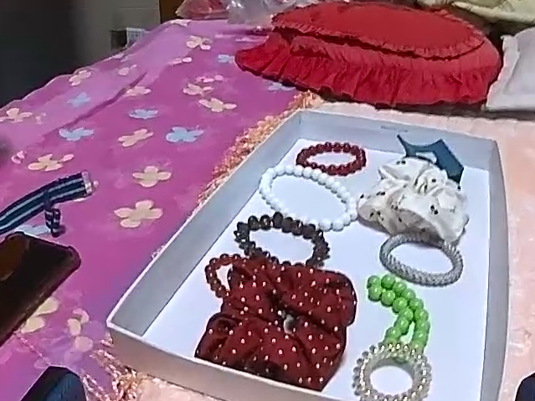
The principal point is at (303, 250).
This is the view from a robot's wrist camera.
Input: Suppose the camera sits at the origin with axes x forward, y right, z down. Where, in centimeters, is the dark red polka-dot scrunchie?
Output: (28.6, -1.0, 5.0)
